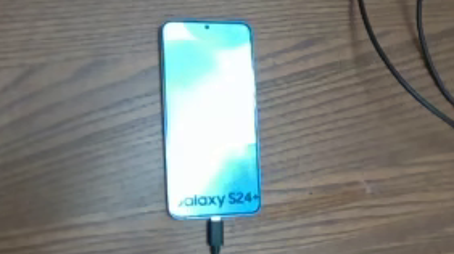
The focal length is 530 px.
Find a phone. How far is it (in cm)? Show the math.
Pixel: (211, 142)
Opposite edges: (205, 21), (215, 215)
Size in the image = sqrt((215 - 205)**2 + (215 - 21)**2) = 194 px
True size ~ 15.7 cm
Depth = focal length * true size / size in the image = 530 * 15.7 / 194 = 42.9 cm
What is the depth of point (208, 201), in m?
0.417
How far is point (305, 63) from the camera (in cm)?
45.2
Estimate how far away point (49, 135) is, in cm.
39.6
